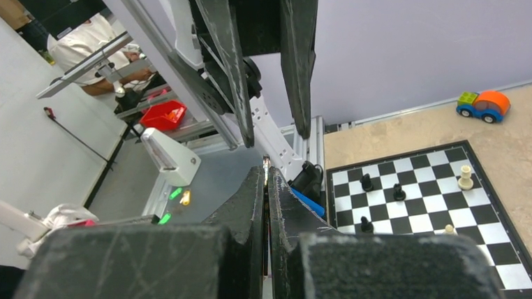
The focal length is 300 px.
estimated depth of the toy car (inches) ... 26
